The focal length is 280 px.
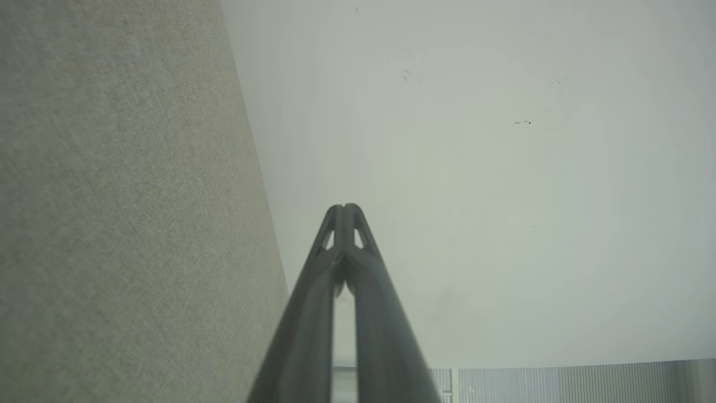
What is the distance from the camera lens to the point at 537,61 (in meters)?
0.450

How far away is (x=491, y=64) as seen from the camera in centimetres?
46.1

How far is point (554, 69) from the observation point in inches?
17.82

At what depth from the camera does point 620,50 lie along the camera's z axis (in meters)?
0.432

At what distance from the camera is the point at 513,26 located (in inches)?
16.99

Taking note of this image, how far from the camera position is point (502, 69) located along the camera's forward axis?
0.461 meters

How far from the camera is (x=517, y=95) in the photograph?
0.479m

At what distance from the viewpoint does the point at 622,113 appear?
482 millimetres

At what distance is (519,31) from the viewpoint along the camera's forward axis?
0.434 meters
